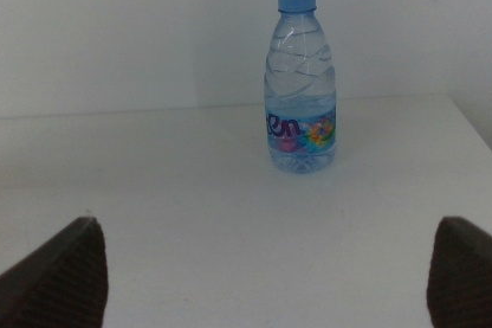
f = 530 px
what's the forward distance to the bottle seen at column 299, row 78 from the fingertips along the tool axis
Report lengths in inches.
13.6 in

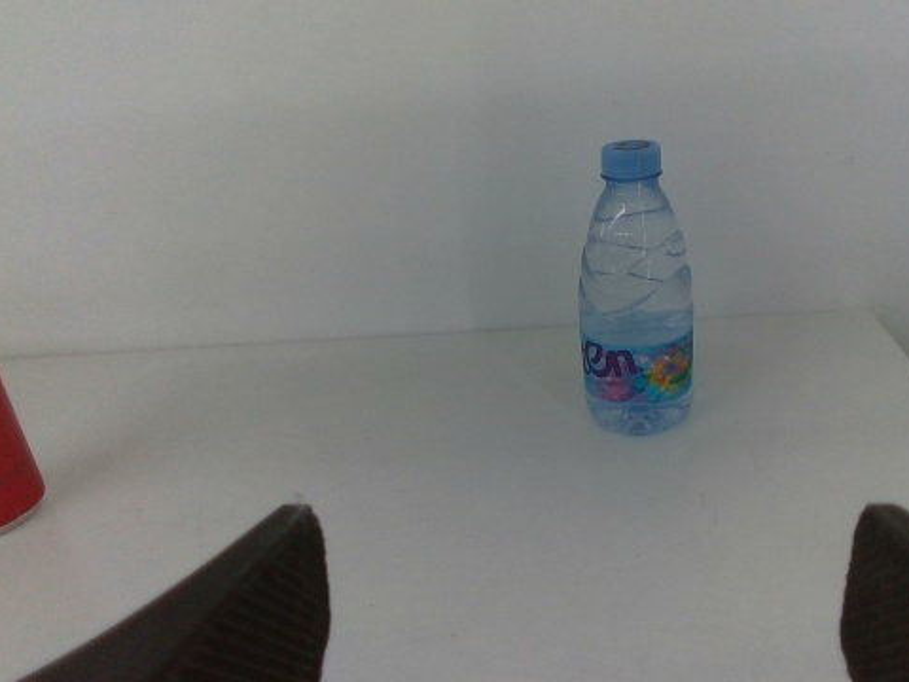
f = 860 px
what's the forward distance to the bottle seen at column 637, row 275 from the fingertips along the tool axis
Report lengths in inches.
13.7 in

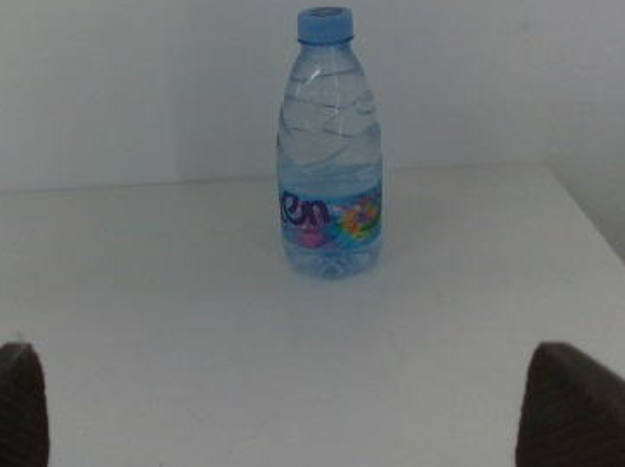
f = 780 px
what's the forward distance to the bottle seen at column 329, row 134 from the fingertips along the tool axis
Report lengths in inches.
13.6 in

